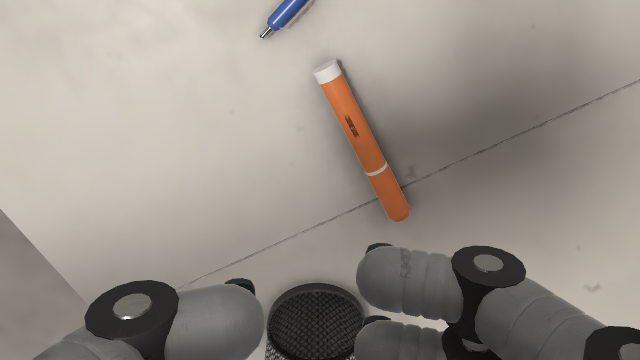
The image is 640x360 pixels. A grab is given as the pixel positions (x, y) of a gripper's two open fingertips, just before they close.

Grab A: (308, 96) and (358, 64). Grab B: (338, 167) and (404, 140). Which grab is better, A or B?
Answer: B

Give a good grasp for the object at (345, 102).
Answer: [[339, 155], [390, 131]]

